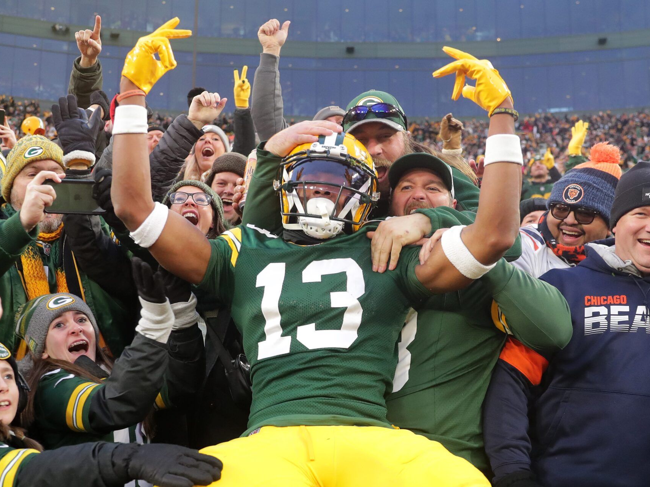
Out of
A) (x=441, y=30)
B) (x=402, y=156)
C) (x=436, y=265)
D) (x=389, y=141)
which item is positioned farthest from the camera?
(x=441, y=30)

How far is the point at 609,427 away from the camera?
310 cm

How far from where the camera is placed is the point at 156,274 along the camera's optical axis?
2.96 meters

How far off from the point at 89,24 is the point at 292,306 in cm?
3359

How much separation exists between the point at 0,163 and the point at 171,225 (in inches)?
81.2

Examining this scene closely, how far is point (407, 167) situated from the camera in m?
3.57

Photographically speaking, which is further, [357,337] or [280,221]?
[280,221]

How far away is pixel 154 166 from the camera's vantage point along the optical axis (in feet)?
14.9

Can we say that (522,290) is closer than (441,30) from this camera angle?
Yes

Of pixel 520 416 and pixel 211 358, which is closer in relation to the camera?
pixel 520 416

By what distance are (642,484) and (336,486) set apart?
1389 millimetres

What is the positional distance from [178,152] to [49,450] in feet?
7.51

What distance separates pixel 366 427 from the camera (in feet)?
8.90

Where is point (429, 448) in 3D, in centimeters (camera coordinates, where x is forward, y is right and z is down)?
(258, 38, 74)

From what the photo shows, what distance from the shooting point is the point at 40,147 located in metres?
4.11

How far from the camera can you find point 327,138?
130 inches

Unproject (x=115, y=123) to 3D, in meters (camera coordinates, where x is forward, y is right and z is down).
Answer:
(2.95, -0.86, -0.49)

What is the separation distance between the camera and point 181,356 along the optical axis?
343 cm

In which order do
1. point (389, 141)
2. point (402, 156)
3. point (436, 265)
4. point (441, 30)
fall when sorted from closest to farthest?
point (436, 265)
point (402, 156)
point (389, 141)
point (441, 30)

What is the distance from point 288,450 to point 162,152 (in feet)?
8.46

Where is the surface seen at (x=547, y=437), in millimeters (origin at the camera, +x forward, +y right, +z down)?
(3223, 1003, 877)

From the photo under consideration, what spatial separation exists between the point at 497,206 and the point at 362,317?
0.70 m

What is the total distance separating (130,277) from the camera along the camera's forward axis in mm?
4087
